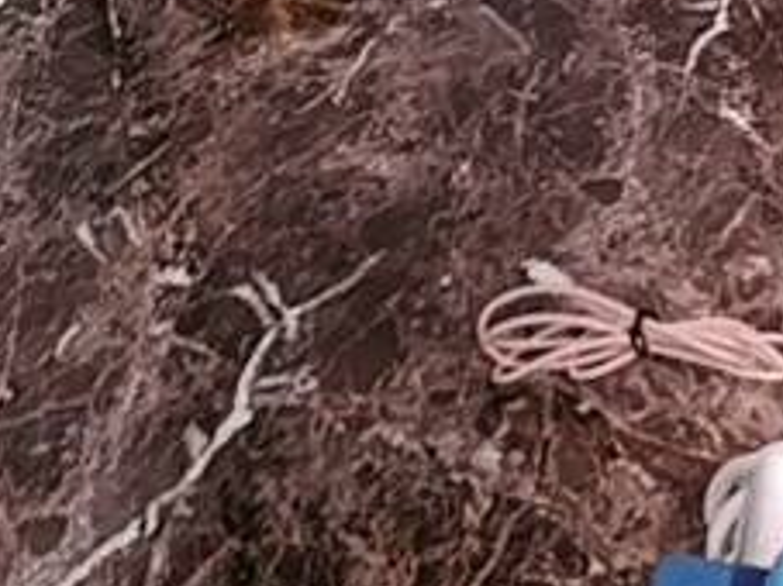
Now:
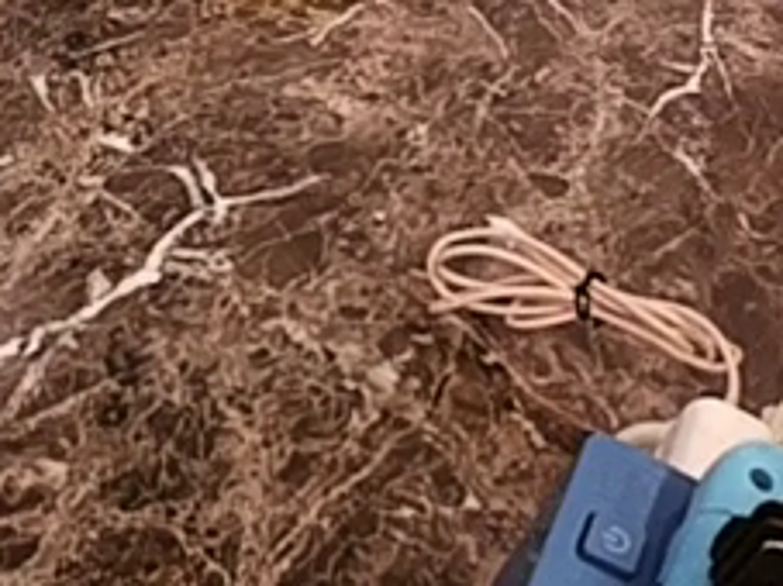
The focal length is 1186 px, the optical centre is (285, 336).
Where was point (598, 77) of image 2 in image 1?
[625, 46]
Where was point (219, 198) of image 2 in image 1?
[286, 310]
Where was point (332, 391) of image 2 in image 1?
[442, 489]
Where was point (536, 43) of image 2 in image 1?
[555, 27]
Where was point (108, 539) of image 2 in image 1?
out of view
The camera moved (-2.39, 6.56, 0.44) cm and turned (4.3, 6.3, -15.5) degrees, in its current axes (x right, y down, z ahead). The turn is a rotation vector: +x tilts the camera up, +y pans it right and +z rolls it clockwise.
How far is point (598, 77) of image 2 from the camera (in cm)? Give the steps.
Match in image 1: (625, 46)
Lens distortion: too large to triangulate
Estimated depth ≈ 52.5 cm
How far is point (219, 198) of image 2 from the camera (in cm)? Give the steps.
Match in image 1: (286, 310)
Lens distortion: small
Corrected for the turn = (286, 310) rotated by (-4.3, -6.3, 15.5) degrees = (151, 382)
Shift in y = 382 - 198 = 184 px
Pixels from centre = 382 - 336 = 46 px
Depth = (focal length × move down - pixels from centre × move ahead) / shift = (1186 × 6.56 - 46 × 0.44) / 184 = (7780.16 - 20.24) / 184 = 7759.92 / 184 = 42.2 cm
